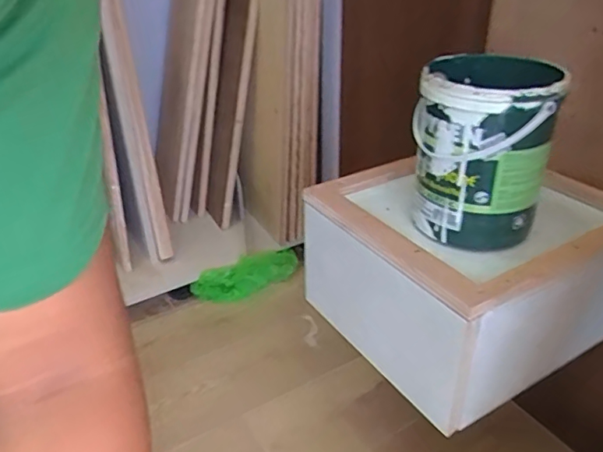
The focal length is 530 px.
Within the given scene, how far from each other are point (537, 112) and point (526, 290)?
22.4 cm

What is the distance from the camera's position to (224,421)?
3.659ft

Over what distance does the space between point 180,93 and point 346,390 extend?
923 mm

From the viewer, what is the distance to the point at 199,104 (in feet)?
4.96

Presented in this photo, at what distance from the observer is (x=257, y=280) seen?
1.49 m

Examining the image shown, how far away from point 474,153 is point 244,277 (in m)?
0.89

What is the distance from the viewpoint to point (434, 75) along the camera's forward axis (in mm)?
678

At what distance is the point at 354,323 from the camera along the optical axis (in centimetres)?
78.8

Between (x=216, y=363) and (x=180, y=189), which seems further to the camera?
(x=180, y=189)

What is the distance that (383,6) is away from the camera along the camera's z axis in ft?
3.95

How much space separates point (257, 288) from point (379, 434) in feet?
1.95

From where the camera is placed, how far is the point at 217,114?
61.16 inches

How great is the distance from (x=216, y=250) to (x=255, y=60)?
22.43 inches

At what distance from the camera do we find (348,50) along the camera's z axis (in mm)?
1350

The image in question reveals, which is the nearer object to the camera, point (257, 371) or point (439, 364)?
point (439, 364)

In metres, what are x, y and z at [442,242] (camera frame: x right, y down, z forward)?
(0.198, 0.024, 0.749)

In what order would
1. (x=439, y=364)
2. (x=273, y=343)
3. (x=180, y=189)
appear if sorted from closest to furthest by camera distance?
(x=439, y=364)
(x=273, y=343)
(x=180, y=189)

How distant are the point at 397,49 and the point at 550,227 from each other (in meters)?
0.59

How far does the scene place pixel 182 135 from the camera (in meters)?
1.54

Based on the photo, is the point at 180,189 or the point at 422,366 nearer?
the point at 422,366

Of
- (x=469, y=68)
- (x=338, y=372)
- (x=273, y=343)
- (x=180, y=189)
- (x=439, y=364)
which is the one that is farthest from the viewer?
(x=180, y=189)

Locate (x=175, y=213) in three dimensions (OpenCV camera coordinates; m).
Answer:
(-0.383, -0.037, 1.623)

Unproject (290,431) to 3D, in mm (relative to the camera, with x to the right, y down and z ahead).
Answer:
(-21, 414, 1076)
